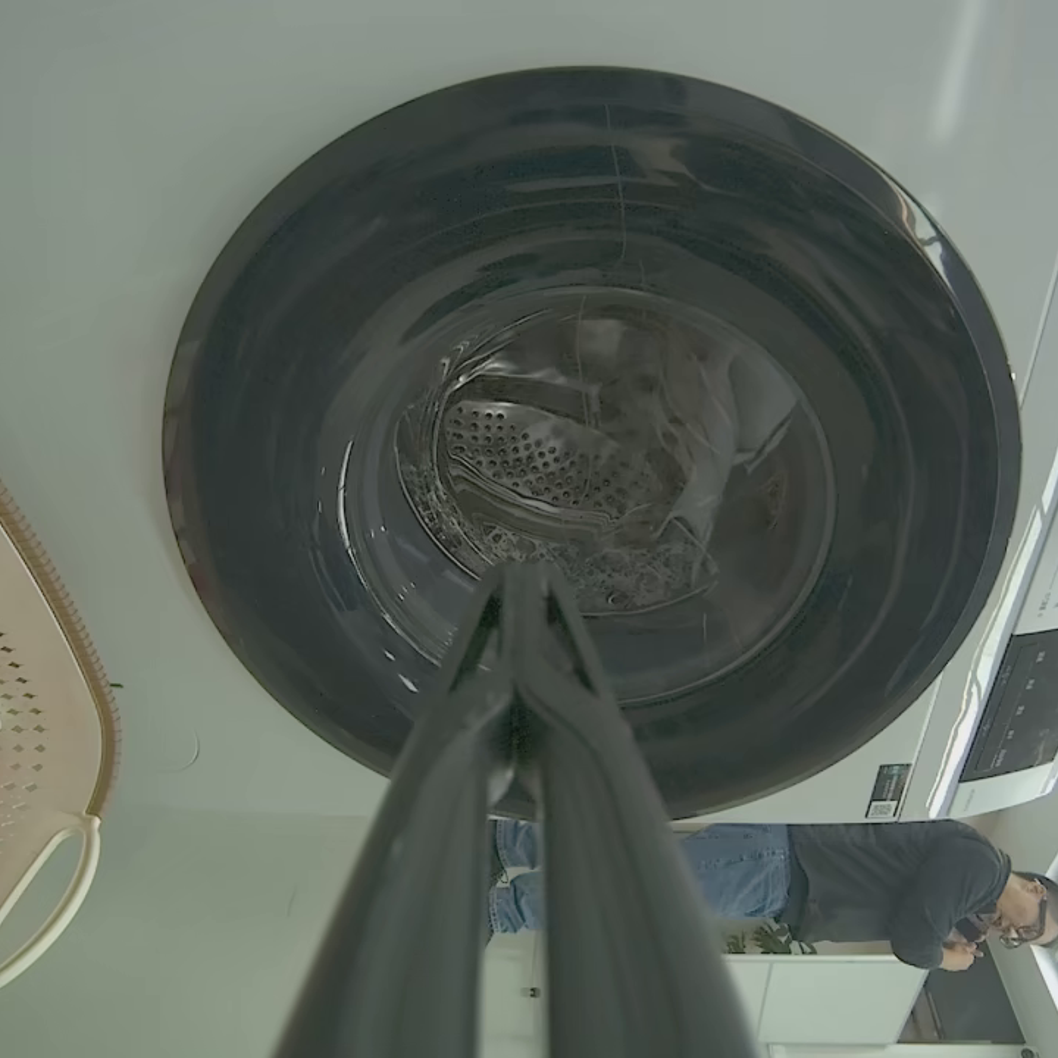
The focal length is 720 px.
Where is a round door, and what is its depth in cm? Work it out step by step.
Position in the image: (303, 368)
Opposite edges: (171, 374), (1016, 492)
Size in pixels = sqrt((1016 - 171)^2 + (492 - 374)^2) = 853 px
Real size: about 44.5 cm
Depth = focal length * real size / size in pixels = 720 * 44.5 / 853 = 37.6 cm
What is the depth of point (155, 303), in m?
0.39
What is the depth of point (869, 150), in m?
0.32
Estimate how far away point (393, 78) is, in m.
0.33
